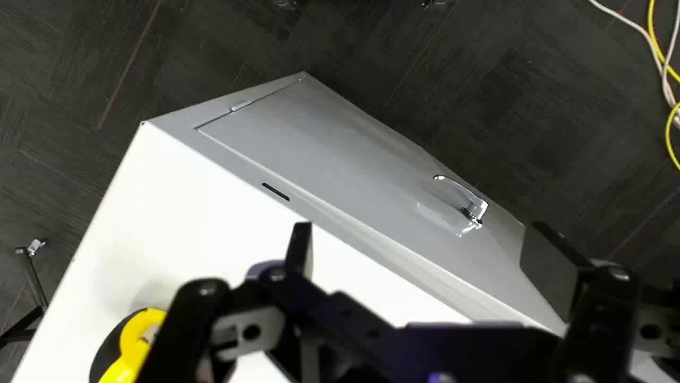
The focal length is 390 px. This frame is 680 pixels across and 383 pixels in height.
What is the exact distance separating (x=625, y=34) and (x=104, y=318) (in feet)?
5.027

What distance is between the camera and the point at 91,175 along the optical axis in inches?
56.93

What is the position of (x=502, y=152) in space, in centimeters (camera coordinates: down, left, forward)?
(-13.9, -55.3, 135.6)

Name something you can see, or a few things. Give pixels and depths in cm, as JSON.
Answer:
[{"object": "tape case", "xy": [133, 342], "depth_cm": 29.4}]

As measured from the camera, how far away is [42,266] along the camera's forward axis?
1.577 metres

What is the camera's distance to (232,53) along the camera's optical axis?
4.190 ft

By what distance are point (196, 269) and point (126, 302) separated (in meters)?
0.074

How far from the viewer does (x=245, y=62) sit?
1284 millimetres

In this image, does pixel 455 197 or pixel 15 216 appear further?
pixel 15 216

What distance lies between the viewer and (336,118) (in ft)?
2.708

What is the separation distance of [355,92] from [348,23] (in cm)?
21.3

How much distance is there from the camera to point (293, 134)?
0.500 metres

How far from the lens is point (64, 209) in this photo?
1498mm

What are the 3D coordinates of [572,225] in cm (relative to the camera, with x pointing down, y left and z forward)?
(12.4, -84.7, 144.2)

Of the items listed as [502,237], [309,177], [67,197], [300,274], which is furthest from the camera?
[67,197]

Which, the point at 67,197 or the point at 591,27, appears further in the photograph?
the point at 67,197

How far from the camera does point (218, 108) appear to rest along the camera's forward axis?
15.92 inches

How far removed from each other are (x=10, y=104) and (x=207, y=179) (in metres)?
1.517
